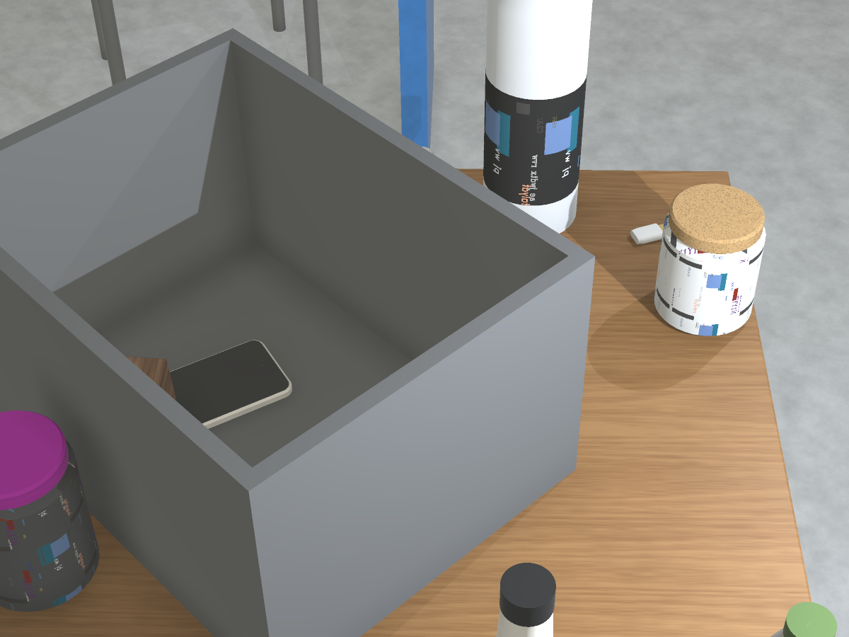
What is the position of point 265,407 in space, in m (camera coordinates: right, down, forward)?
(-0.129, 0.072, 1.204)

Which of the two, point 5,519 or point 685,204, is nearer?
point 5,519

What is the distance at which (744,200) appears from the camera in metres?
1.225

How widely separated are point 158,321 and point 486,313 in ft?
1.362

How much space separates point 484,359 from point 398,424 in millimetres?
77

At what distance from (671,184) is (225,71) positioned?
0.453 meters

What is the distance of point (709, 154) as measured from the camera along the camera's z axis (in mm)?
2927

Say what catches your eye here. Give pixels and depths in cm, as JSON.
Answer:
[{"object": "USB stick", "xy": [647, 233], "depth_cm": 135.1}]

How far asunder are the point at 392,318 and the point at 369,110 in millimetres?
1872

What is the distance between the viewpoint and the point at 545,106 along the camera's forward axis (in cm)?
125.8

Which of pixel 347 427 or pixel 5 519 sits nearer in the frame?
pixel 347 427

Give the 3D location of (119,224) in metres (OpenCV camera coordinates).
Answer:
(-0.253, -0.078, 1.223)

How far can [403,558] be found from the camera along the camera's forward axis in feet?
3.381

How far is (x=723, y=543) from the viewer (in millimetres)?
1101

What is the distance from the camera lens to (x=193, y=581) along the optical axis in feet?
3.343

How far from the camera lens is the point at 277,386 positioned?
47.62 inches

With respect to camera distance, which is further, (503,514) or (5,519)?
(503,514)

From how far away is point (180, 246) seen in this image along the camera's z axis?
1.288 meters
